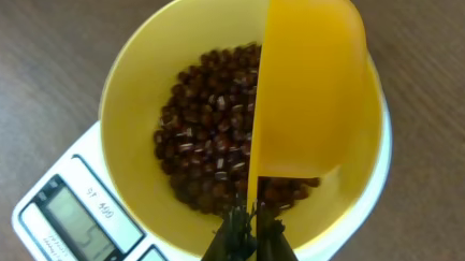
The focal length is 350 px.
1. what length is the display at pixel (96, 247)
1.9 inches
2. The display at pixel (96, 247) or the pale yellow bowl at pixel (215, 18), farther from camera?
The display
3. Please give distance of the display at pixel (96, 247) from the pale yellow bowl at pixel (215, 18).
5.9 inches
